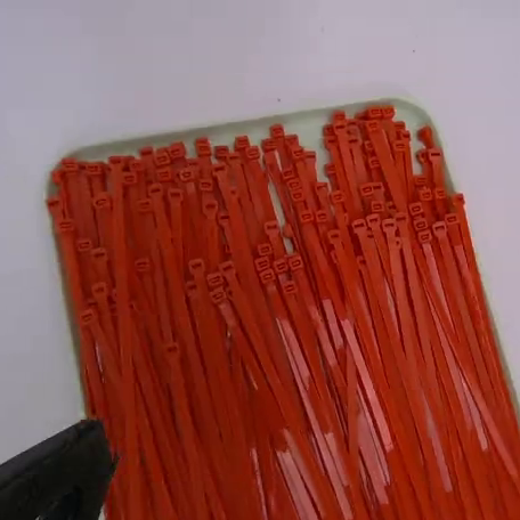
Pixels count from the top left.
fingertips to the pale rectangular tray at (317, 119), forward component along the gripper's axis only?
About 261 millimeters along the axis.
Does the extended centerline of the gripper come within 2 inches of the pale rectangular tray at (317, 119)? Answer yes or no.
Yes.
